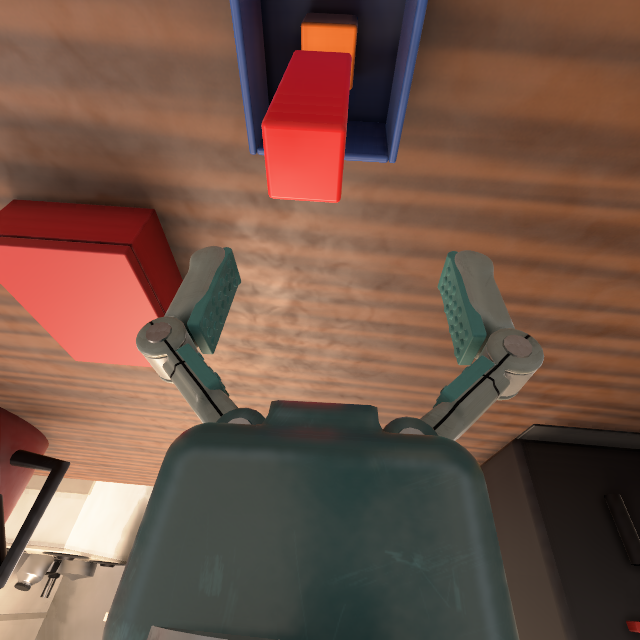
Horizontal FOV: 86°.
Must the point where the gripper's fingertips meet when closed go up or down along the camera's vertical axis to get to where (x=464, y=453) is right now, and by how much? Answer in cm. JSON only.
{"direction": "down", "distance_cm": 4.2}

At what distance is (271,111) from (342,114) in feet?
0.079

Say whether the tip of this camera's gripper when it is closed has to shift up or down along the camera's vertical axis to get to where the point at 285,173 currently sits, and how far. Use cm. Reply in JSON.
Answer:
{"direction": "up", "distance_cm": 3.3}

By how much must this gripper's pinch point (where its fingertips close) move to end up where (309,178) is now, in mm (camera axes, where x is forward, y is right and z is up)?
(5, -10, 32)

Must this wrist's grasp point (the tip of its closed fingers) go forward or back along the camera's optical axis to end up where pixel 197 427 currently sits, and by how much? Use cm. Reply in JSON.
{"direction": "back", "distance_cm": 5.5}

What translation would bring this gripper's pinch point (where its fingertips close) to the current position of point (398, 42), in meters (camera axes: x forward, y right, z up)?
(0.099, 0.044, 0.156)

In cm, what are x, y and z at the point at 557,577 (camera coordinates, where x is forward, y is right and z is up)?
(53.8, 37.1, -40.3)

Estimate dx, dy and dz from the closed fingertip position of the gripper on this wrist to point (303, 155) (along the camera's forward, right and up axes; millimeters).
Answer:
(-1, -12, 37)

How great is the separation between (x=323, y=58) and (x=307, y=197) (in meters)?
0.077

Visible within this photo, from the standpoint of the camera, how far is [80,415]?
78.4 centimetres

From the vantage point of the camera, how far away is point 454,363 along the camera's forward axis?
503mm

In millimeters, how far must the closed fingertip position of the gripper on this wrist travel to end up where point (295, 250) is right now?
253

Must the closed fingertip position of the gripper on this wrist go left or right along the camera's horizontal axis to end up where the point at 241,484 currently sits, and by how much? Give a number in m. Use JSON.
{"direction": "left", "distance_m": 0.019}

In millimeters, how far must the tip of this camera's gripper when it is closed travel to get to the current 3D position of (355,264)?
259

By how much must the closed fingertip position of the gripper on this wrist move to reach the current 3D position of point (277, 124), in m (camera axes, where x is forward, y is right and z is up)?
(-0.007, -0.020, 0.044)

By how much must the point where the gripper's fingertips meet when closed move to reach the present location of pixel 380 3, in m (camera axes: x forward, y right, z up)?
(0.085, 0.030, 0.169)

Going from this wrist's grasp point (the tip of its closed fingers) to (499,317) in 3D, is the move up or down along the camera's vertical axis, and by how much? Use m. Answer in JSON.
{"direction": "down", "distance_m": 0.018}

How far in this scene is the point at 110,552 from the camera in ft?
8.870

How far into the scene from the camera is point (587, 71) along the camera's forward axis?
227 mm
